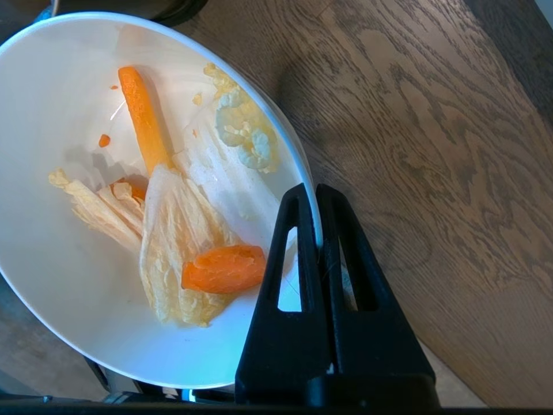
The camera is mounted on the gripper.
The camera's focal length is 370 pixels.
In terms of distance to the camera, between the surface at 531,388 and the surface at 10,19 the larger belongs to the surface at 531,388.
Looking at the surface at 334,25 and the surface at 428,212, the camera sits closer to the surface at 334,25.
The range from the camera to the surface at 542,200 is 602 millimetres.
Judging by eye, the surface at 457,295 is 759 millimetres from the camera.
The surface at 441,38 appears at a camera distance of 510 millimetres.
The 3D distance between the surface at 428,212 and the surface at 542,200 comes to 180 millimetres.
